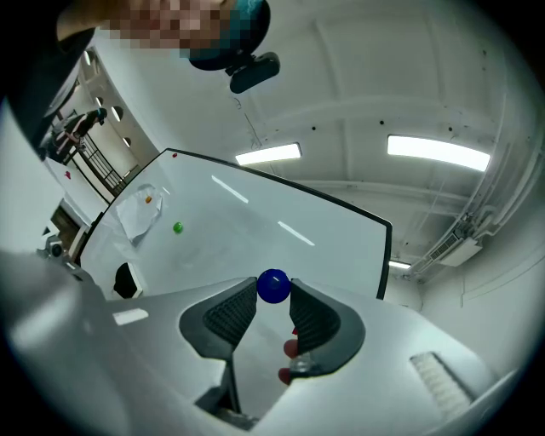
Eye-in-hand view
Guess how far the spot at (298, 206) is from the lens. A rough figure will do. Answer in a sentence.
In this image, the depth of the spot at (298, 206) is roughly 35 cm.
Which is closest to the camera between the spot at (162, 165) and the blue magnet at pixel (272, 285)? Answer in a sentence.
The spot at (162, 165) and the blue magnet at pixel (272, 285) differ in depth, and the closer of them is the blue magnet at pixel (272, 285).
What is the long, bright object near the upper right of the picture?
It is a ceiling light that is switched on.
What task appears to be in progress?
A round magnet appears to be being placed on or removed from a whiteboard.
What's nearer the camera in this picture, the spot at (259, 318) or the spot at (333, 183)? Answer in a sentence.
Between the spot at (333, 183) and the spot at (259, 318), the nearer to the camera turns out to be the spot at (259, 318).
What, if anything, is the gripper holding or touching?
A round blue object, apparently a magnet
